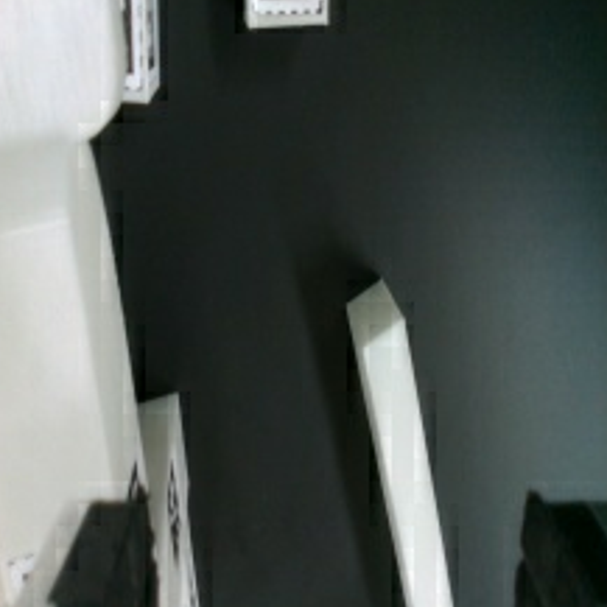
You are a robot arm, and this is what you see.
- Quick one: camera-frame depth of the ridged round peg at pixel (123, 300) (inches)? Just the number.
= Ridged round peg not found
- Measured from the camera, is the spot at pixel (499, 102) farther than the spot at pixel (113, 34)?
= Yes
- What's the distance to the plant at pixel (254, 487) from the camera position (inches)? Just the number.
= Not in frame
